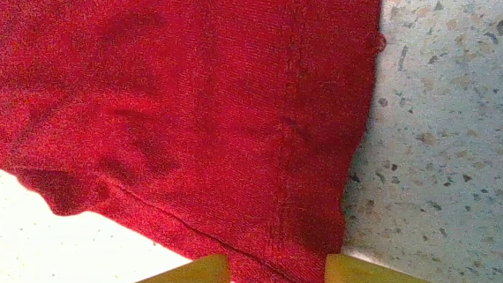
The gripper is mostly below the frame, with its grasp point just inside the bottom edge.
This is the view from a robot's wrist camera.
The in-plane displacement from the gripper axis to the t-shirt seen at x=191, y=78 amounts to 2.8 centimetres to the left and 4.2 centimetres up.
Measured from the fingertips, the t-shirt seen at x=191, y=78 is 6.5 centimetres away.
